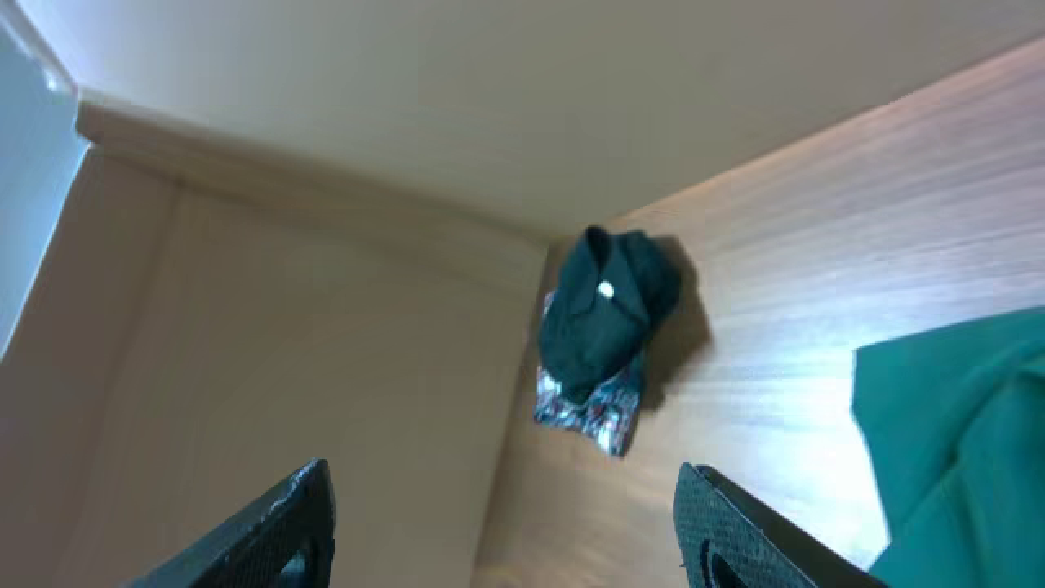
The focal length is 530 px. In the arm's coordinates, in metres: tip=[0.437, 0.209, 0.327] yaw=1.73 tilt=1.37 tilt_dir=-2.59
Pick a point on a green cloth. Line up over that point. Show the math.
Green cloth: pixel (949, 392)
Going straight down, the gripper lands: right of the picture
Gap right in the picture ≈ -0.040 m
Gap up in the picture ≈ 0.124 m
Picture right, in the arm's axes = (cos(yaw), sin(yaw)) = (cos(1.73), sin(1.73)) = (-0.159, 0.987)
Picture up, in the arm's axes = (-sin(yaw), cos(yaw)) = (-0.987, -0.159)
Move = gap right · picture right + gap up · picture up = -0.040 · (-0.159, 0.987) + 0.124 · (-0.987, -0.159) = (-0.116, -0.059) m
Target = tip + move = (0.437, 0.209) + (-0.116, -0.059) = (0.321, 0.150) m
Length of the move = √((-0.116)² + (-0.059)²) = 0.130 m
Already lined up (within 0.02 m)? 0.130 ≥ 0.02, so no
